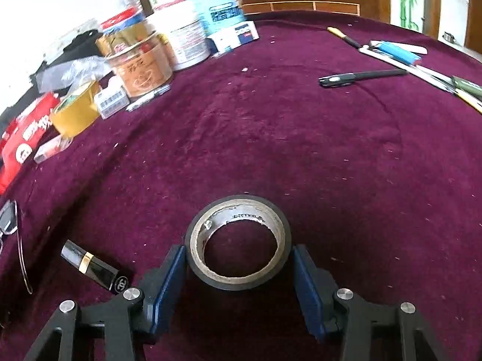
How wide must the gripper open to fit around the tape @ (x=234, y=208) (m)? A rough figure will do. Leave out the unit. Answer: 0.05
How far back from the lens is the tape @ (x=234, y=208) (m)? A rough figure will do. Leave out the unit. Answer: 0.13
